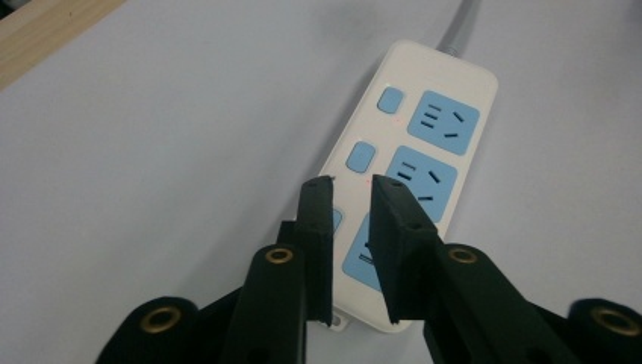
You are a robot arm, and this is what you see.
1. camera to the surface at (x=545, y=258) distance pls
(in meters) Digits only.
0.187
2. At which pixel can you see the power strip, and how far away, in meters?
(x=423, y=129), 0.185m
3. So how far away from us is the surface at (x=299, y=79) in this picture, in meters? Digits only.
0.234
